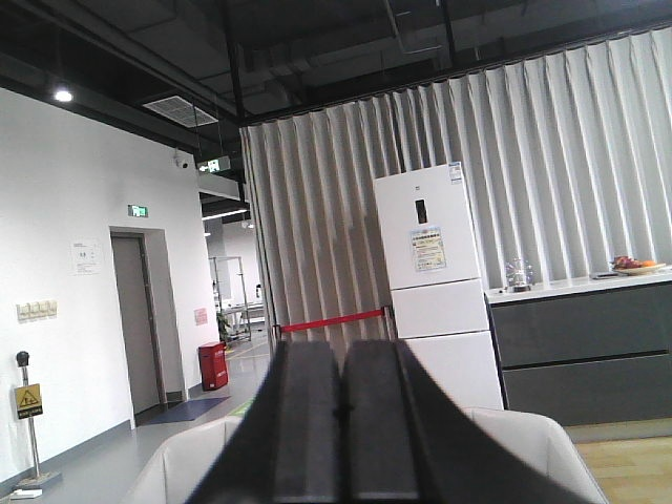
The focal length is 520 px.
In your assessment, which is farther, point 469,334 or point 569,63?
point 569,63

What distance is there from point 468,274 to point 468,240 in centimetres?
22.4

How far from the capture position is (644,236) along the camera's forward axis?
12.856ft

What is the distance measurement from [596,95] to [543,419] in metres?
3.612

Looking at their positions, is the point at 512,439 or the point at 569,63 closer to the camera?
the point at 512,439

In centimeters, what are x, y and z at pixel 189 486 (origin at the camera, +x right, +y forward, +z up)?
(-35.6, 130.0, -61.5)

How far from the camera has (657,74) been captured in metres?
3.874

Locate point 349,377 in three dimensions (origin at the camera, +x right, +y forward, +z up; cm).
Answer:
(0.3, 9.9, -2.6)

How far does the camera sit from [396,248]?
3.578 m

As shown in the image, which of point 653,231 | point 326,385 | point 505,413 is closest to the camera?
point 326,385

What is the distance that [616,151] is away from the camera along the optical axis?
3.958 meters

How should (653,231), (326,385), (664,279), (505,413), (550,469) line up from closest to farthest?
1. (326,385)
2. (550,469)
3. (505,413)
4. (664,279)
5. (653,231)

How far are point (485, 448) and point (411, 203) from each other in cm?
350.3

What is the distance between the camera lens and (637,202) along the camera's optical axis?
392.6cm

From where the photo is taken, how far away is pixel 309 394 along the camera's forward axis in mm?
95

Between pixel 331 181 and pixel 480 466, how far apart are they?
455.5cm

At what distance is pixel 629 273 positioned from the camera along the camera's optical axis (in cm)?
346.8

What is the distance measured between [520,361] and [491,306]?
1.339 ft

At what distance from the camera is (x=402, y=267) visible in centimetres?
357.1

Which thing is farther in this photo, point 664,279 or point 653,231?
point 653,231

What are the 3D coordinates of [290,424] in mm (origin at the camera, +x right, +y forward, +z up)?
(-7, 89, -32)

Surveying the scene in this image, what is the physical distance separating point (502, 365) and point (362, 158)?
2061 mm

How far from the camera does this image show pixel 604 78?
3.977 meters
